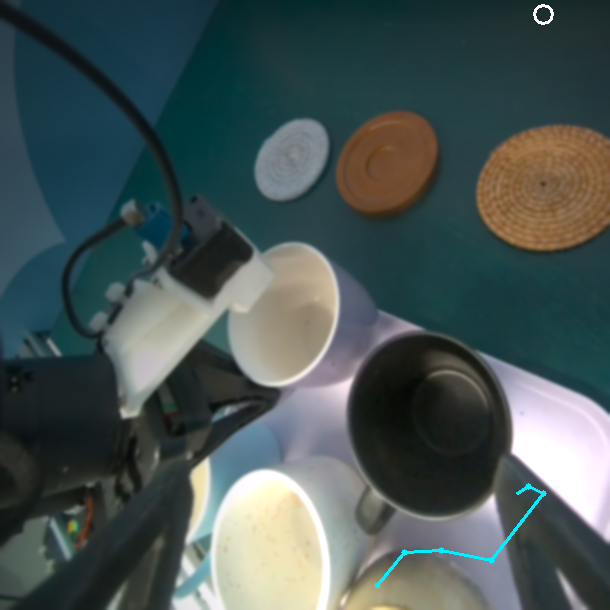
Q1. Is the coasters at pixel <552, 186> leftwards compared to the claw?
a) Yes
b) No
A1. b

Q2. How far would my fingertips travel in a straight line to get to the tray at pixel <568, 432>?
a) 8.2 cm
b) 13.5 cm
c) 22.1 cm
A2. c

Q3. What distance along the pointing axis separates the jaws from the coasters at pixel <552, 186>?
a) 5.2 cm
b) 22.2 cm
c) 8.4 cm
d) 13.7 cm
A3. b

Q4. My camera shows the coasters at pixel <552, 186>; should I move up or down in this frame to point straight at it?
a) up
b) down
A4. a

